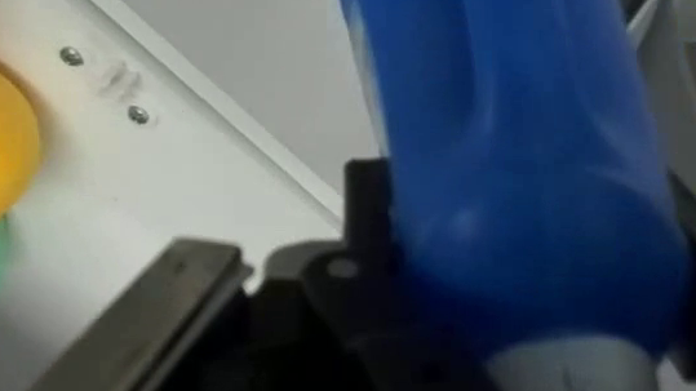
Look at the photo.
Where along the depth axis is the spot at x=431, y=297, counting from the camera? In inches, please.
5
What's the z-distance of the spot at x=47, y=208 from the camera? In inches, please.
15
Measure how far the spot at x=105, y=130 and the spot at x=324, y=98 are from each other. In inches, please.
3
Out of the spot at x=105, y=130 and the spot at x=479, y=297, which is closer in?
spot at x=479, y=297
